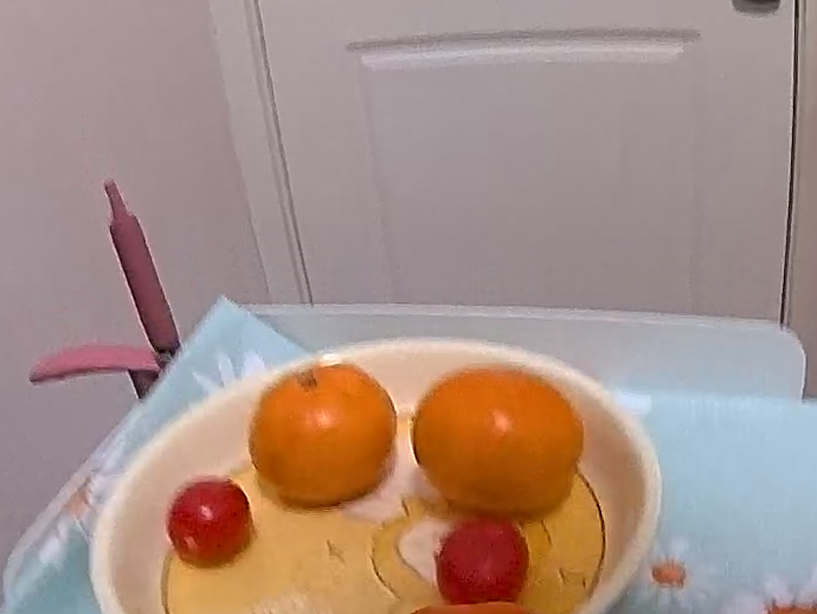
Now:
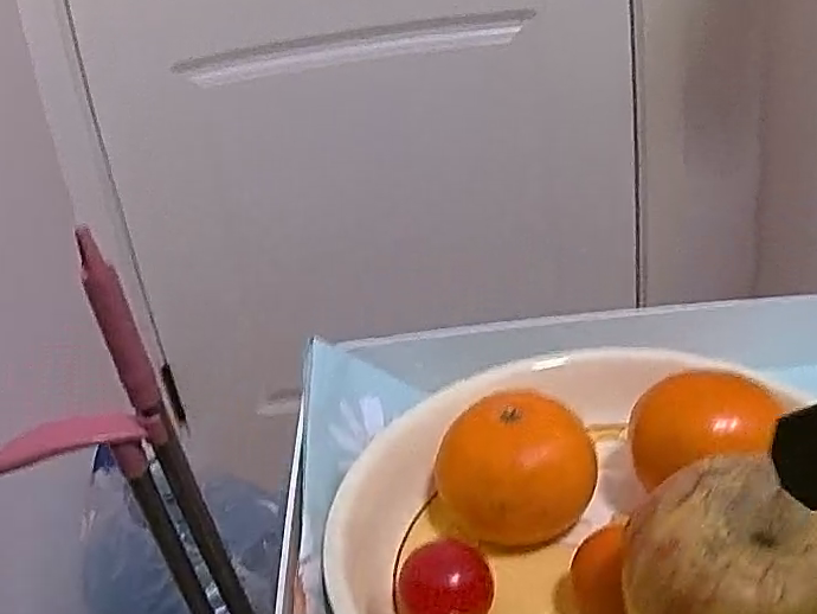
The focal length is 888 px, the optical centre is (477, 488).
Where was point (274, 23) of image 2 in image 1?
[442, 16]
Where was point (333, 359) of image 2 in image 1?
[232, 318]
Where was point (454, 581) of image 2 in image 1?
[207, 516]
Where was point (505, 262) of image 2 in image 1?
[649, 280]
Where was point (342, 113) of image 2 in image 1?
[502, 111]
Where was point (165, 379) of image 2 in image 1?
hidden
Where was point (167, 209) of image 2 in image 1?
[330, 180]
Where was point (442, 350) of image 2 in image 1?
[338, 324]
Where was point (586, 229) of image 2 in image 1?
[734, 259]
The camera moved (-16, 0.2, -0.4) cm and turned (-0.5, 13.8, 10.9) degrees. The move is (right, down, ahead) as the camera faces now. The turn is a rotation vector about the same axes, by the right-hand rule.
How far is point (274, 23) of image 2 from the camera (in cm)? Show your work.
In image 1: (442, 16)
Lens distortion: too large to triangulate
Depth ≈ 104.3 cm
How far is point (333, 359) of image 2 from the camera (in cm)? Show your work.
In image 1: (232, 318)
Lens distortion: too large to triangulate
Depth ≈ 36.2 cm
